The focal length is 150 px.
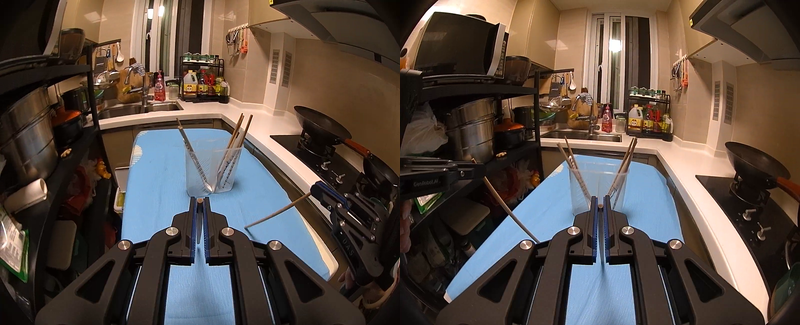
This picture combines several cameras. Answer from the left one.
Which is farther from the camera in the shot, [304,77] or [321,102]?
[304,77]

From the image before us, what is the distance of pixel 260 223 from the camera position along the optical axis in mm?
363

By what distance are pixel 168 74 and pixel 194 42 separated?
43.4 centimetres

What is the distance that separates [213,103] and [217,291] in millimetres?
1284

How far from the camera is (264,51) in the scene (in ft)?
2.94

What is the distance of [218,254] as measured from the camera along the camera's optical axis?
63 mm

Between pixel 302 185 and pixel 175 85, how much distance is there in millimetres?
1269

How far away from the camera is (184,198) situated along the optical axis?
0.43m

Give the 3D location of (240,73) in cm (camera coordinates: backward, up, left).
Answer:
(-103.5, 70.3, -32.1)

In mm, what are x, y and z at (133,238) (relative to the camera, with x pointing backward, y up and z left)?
(-308, -180, 158)

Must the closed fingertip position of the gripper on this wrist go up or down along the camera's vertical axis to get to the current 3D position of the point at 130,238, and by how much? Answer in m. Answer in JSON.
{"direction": "down", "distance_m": 0.145}

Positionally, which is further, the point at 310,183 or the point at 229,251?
the point at 310,183

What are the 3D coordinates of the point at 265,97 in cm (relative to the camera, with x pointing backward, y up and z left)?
(-111.9, 54.4, -54.2)

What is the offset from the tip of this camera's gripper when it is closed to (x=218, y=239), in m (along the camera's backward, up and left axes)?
(0.058, -0.005, -0.010)

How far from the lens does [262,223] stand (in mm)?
364

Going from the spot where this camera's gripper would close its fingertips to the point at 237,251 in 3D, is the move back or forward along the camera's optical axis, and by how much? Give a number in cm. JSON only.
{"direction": "back", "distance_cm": 7.1}

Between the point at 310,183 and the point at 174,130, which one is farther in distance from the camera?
the point at 174,130

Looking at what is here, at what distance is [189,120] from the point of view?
95.9 cm

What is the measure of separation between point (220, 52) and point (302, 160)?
1312mm

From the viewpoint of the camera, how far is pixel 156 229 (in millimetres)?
339

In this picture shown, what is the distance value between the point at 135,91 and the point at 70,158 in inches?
32.99

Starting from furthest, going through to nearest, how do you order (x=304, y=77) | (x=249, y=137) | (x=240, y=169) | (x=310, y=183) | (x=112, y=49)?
1. (x=112, y=49)
2. (x=304, y=77)
3. (x=249, y=137)
4. (x=240, y=169)
5. (x=310, y=183)

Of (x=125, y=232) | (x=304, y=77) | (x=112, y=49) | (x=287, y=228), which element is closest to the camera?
(x=125, y=232)

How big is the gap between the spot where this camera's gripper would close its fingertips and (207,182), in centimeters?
30.2

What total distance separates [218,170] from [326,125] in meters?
0.74

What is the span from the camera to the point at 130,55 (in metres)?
1.05

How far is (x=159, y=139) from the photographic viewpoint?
71.6 centimetres
